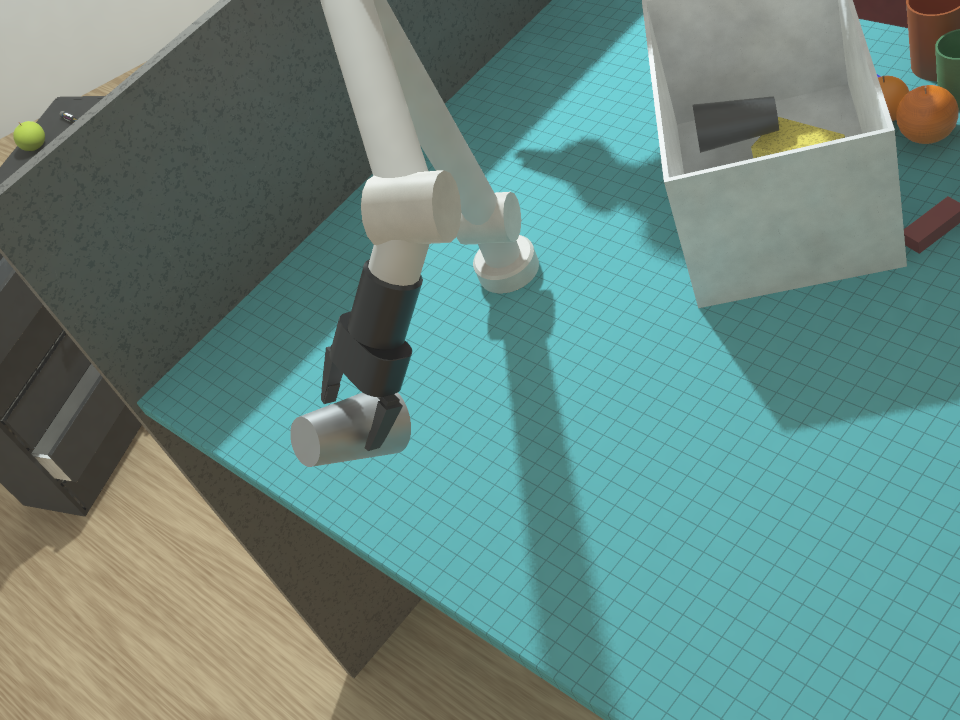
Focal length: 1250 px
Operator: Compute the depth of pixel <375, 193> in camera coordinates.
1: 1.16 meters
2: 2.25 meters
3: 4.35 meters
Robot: 1
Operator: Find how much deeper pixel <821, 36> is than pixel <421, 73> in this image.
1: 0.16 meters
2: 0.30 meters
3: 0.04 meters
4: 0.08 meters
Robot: 2
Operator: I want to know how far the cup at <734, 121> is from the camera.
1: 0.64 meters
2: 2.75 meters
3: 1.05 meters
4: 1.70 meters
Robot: 4
